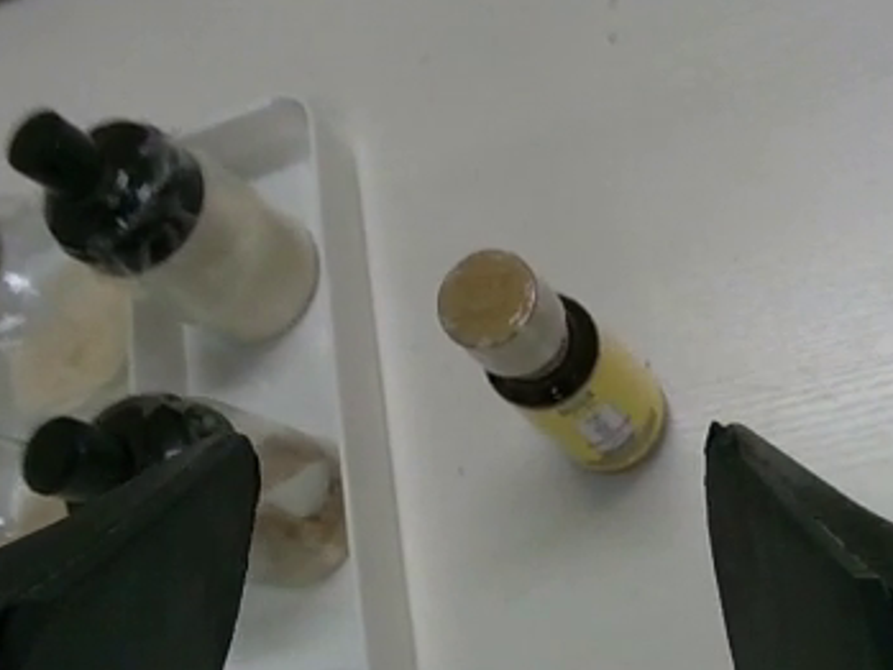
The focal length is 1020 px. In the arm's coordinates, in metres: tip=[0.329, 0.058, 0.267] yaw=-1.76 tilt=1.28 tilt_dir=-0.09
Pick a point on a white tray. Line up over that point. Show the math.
White tray: pixel (318, 663)
Where the gripper would land: (723, 613)
Gap right in the image ~ -0.163 m
Gap up in the image ~ -0.014 m
Image right, in the arm's axes = (cos(yaw), sin(yaw)) = (cos(-1.76), sin(-1.76)) = (-0.188, -0.982)
Image up, in the arm's axes = (-sin(yaw), cos(yaw)) = (0.982, -0.188)
Move = gap right * image right + gap up * image up = -0.163 * (-0.188, -0.982) + (-0.014) * (0.982, -0.188) = (0.017, 0.163) m
Goal = tip + move = (0.329, 0.058) + (0.017, 0.163) = (0.346, 0.221) m
Length of the move = sqrt(0.017**2 + 0.163**2) = 0.164 m
Lined up before the move (within 0.02 m)? 0.164 >= 0.02, so no
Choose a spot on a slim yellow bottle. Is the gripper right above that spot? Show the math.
Slim yellow bottle: pixel (551, 361)
Where the gripper would land: (723, 613)
Gap right in the image ~ -0.025 m
Gap up in the image ~ 0.057 m
Image right, in the arm's axes = (cos(yaw), sin(yaw)) = (cos(-1.76), sin(-1.76)) = (-0.188, -0.982)
Image up, in the arm's axes = (-sin(yaw), cos(yaw)) = (0.982, -0.188)
Move = gap right * image right + gap up * image up = -0.025 * (-0.188, -0.982) + 0.057 * (0.982, -0.188) = (0.061, 0.014) m
Goal = tip + move = (0.329, 0.058) + (0.061, 0.014) = (0.390, 0.072) m
Length of the move = sqrt(0.061**2 + 0.014**2) = 0.063 m
Lined up (within 0.02 m)? 0.063 >= 0.02, so no
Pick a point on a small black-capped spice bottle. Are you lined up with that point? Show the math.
Small black-capped spice bottle: pixel (142, 208)
Where the gripper would land: (723, 613)
Gap right in the image ~ -0.179 m
Gap up in the image ~ 0.137 m
Image right, in the arm's axes = (cos(yaw), sin(yaw)) = (cos(-1.76), sin(-1.76)) = (-0.188, -0.982)
Image up, in the arm's axes = (-sin(yaw), cos(yaw)) = (0.982, -0.188)
Move = gap right * image right + gap up * image up = -0.179 * (-0.188, -0.982) + 0.137 * (0.982, -0.188) = (0.168, 0.150) m
Goal = tip + move = (0.329, 0.058) + (0.168, 0.150) = (0.497, 0.208) m
Length of the move = sqrt(0.168**2 + 0.150**2) = 0.225 m
Lined up (within 0.02 m)? 0.225 >= 0.02, so no
